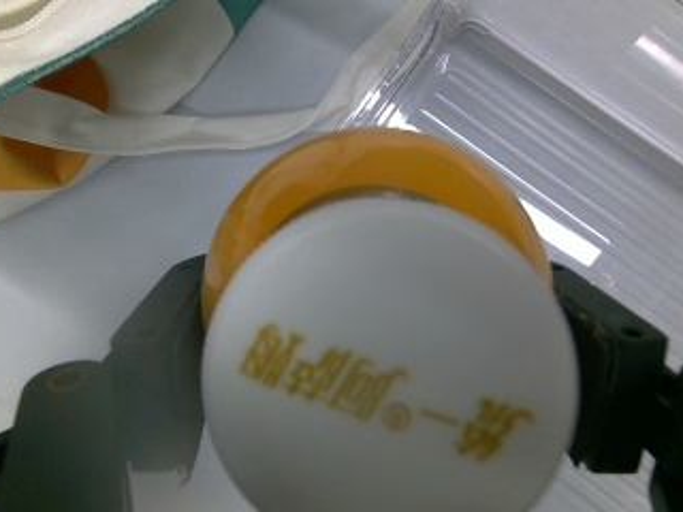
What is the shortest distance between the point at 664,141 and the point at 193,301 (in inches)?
9.09

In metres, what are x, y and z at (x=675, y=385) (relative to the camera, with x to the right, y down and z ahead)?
(0.051, 0.020, 0.072)

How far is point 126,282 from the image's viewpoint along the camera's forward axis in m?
0.241

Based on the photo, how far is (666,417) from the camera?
0.073 metres

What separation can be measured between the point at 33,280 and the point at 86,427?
0.761 ft

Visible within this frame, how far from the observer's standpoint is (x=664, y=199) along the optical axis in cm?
22.2

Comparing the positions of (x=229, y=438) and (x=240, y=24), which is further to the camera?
(x=240, y=24)

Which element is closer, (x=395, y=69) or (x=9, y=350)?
(x=395, y=69)

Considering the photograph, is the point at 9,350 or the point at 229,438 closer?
the point at 229,438

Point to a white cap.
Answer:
(391, 368)

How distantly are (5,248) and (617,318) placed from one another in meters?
0.284

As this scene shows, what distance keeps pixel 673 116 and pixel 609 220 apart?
5.5 cm

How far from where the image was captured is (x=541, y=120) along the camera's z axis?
22.3cm

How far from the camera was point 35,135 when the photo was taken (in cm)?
19.5

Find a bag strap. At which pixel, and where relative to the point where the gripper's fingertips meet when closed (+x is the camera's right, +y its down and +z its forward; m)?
(191, 131), offset (-0.080, -0.071, 0.117)

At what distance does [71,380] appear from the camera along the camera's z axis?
0.217 ft

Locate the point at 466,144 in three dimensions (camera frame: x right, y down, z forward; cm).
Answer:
(6.0, -5.4, 22.6)

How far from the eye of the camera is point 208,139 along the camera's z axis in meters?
0.233

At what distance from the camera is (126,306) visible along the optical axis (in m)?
0.242
